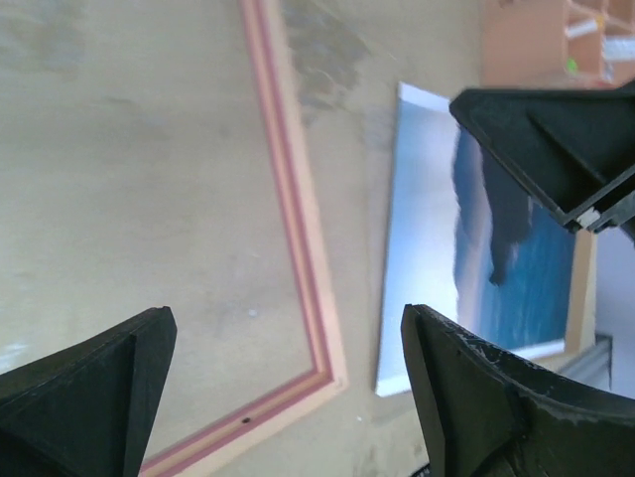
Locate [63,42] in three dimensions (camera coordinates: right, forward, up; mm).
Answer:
(-146, 241, 113)

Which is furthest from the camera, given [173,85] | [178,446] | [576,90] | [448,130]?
[448,130]

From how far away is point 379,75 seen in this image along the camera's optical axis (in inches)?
15.17

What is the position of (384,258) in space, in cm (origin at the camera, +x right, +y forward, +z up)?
(6.3, 40.7, -1.9)

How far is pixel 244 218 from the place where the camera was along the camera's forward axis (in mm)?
318

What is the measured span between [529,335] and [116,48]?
0.575m

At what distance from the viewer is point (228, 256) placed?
12.34 inches

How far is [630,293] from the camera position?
70.3cm

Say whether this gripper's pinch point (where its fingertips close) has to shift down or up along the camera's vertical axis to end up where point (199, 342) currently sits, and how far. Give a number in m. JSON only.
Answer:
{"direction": "down", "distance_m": 0.048}

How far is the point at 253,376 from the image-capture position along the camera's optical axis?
13.15 inches

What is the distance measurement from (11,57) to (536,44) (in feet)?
1.448

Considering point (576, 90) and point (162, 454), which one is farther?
point (162, 454)

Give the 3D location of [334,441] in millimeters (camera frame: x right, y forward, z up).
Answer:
(16, 390, -187)

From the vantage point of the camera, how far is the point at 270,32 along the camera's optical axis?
0.318 metres

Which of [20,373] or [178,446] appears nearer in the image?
[20,373]

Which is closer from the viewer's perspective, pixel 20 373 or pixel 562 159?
pixel 20 373

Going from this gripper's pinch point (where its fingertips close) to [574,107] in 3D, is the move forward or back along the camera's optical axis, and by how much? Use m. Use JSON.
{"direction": "forward", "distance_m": 0.051}

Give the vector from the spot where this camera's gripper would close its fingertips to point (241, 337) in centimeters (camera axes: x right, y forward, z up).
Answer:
(-4.8, 17.7, -4.9)

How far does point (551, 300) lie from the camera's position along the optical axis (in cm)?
60.6

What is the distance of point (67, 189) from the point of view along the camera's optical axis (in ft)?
0.815

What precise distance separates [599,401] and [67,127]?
27.7 cm

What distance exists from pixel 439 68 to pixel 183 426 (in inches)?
15.70

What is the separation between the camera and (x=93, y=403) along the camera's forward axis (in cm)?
9.2

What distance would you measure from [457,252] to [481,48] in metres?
0.226

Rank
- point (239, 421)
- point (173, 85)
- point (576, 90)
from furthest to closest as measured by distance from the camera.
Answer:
1. point (239, 421)
2. point (173, 85)
3. point (576, 90)

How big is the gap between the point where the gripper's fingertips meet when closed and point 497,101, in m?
0.147

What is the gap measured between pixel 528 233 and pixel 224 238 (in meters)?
0.418
